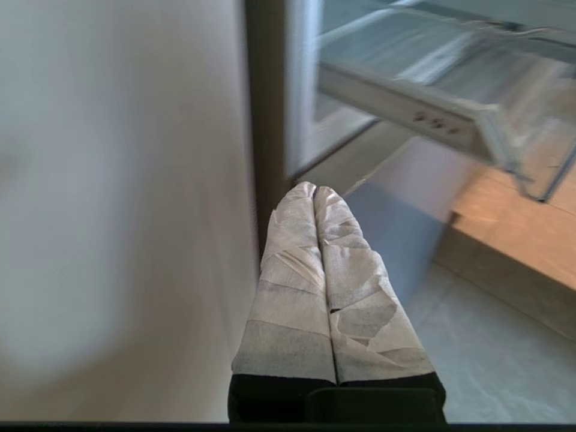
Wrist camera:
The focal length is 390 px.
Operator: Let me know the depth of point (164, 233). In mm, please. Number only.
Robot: 359
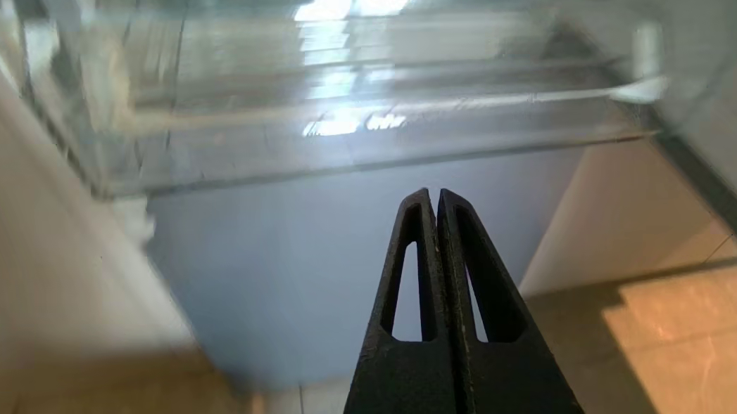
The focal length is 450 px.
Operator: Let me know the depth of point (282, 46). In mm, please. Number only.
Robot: 505
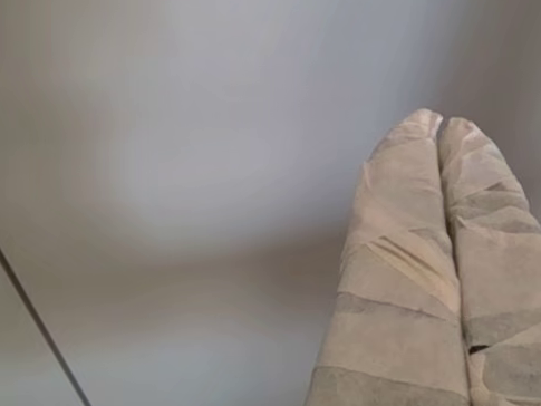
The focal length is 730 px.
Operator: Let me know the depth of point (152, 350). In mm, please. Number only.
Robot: 593
